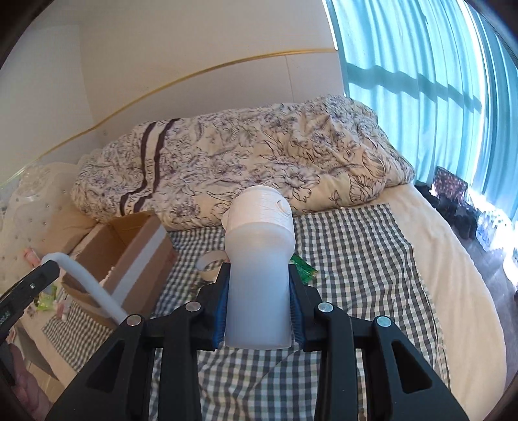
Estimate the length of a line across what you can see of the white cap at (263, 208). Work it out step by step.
Physical span ≈ 3.8 cm
Endpoints: (228, 210), (290, 208)
Span in pixels = √((290 − 228)² + (210 − 208)²) = 62 px
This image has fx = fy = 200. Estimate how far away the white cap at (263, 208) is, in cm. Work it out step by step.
Depth = focal length × physical span ÷ span in pixels = 200 × 3.8 ÷ 62 = 12.3 cm
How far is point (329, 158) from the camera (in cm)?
53.9
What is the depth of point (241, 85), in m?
1.04
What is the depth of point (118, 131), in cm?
127.7
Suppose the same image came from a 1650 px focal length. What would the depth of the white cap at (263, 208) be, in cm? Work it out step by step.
Depth = focal length × physical span ÷ span in pixels = 1650 × 3.8 ÷ 62 = 101.1 cm
